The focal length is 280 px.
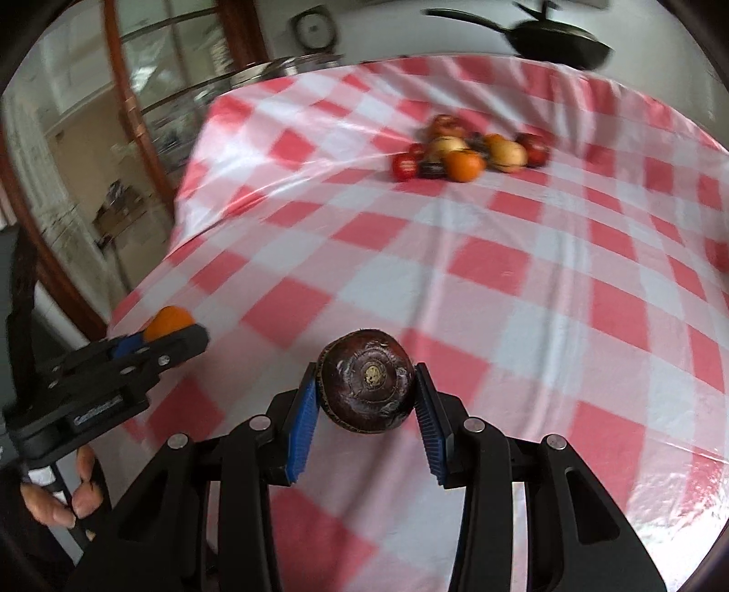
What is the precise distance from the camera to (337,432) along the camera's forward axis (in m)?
0.132

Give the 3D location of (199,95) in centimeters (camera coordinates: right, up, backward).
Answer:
(-90.2, 111.0, -99.4)

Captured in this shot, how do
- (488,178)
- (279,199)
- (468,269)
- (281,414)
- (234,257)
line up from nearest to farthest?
(281,414)
(468,269)
(234,257)
(488,178)
(279,199)

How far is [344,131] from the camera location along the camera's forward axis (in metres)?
0.361

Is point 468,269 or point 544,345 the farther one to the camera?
point 468,269

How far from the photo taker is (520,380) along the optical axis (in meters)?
0.131

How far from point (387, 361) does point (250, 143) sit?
0.372 m

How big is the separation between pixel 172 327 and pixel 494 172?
39.1cm

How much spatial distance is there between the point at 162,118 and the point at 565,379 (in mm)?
1742

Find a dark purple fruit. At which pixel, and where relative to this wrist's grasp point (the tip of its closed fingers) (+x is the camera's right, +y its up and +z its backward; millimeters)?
(367, 386), offset (-1, 4, 25)

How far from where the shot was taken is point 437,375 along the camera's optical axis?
145 mm

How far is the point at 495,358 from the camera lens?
145 millimetres

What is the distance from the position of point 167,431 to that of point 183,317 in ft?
0.265

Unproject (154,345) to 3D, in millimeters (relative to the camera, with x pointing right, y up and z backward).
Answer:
(-117, -24, -120)

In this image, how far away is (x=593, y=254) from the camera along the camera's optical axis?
0.614 ft

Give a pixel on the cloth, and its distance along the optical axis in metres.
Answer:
(501, 283), 0.183 metres

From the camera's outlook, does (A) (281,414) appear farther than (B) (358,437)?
No

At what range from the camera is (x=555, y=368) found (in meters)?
0.131

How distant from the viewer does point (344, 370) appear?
0.343ft
